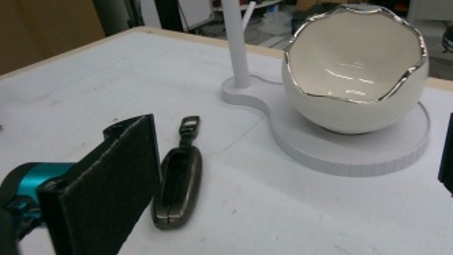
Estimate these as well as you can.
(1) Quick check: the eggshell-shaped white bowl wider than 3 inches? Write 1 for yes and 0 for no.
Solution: 1
